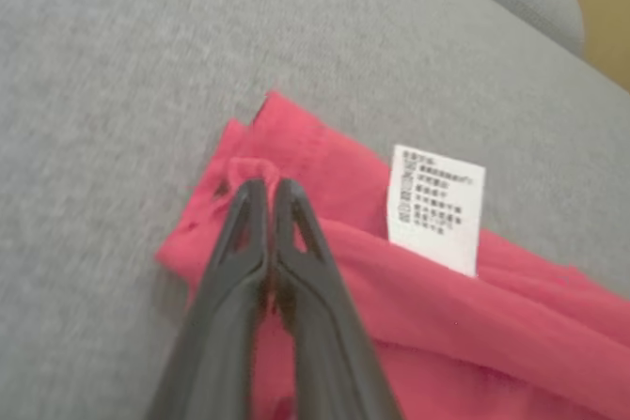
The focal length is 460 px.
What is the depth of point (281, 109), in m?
0.138
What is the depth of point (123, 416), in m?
0.090
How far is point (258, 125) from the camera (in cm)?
13.3
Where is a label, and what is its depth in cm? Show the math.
Position in the image: (435, 208)
Edges: (387, 206), (480, 214)
Span in the image = sqrt((480 - 387)^2 + (214 - 206)^2) = 93 px
Real span ≈ 2.7 cm
Depth = focal length * real span / span in the image = 460 * 2.7 / 93 = 13.4 cm
